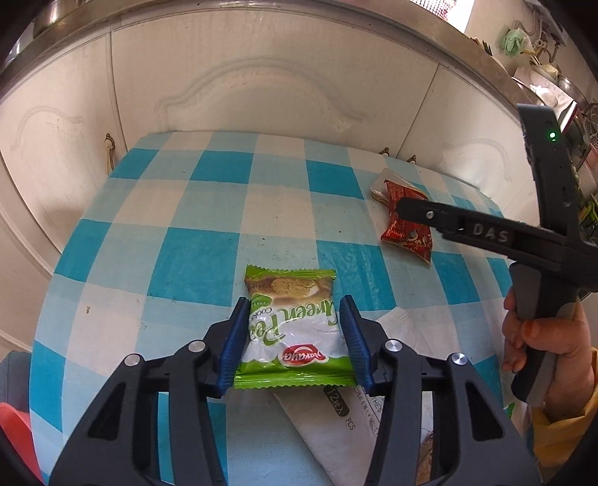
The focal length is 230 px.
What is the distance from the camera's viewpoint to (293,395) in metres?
0.094

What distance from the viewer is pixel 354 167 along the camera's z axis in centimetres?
24.8

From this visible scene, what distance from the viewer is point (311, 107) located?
0.240 m

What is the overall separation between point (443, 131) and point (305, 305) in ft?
1.083

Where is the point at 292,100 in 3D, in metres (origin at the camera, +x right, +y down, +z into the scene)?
(-0.004, -0.168, 0.230)

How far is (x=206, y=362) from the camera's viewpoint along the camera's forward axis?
6.9cm

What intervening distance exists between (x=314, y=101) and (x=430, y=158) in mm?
207

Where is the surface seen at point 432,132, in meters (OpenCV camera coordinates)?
(0.202, -0.164, 0.263)

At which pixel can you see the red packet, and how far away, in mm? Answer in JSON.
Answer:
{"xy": [411, 235], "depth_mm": 174}

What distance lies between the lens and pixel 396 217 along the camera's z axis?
0.178 metres

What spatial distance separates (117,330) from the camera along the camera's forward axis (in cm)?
9.9

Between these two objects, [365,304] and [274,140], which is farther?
[274,140]

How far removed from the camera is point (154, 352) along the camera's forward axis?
3.90 inches

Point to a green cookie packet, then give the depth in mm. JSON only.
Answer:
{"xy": [292, 336], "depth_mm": 95}

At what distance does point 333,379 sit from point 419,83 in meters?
0.319

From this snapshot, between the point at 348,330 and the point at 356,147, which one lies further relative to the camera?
the point at 356,147

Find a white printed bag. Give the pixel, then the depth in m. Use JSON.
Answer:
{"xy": [336, 411], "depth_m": 0.088}

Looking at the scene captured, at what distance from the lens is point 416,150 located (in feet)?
0.956

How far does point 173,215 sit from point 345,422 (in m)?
0.177

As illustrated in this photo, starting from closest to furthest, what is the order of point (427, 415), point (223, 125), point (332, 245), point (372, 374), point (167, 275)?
point (372, 374) → point (427, 415) → point (167, 275) → point (332, 245) → point (223, 125)

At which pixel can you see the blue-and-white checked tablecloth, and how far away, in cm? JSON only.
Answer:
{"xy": [186, 243], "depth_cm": 14.7}
